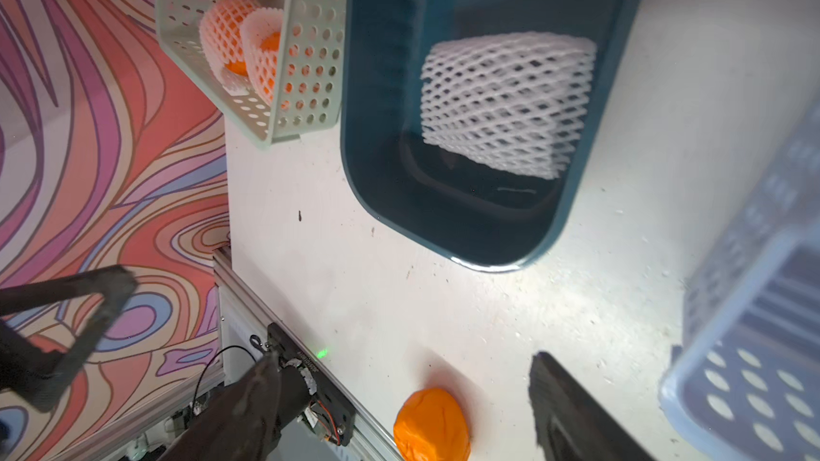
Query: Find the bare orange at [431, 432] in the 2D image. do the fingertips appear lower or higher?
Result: higher
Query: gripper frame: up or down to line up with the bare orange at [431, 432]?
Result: down
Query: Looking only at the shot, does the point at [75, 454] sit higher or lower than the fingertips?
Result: lower
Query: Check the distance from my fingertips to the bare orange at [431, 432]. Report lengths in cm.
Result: 24.9
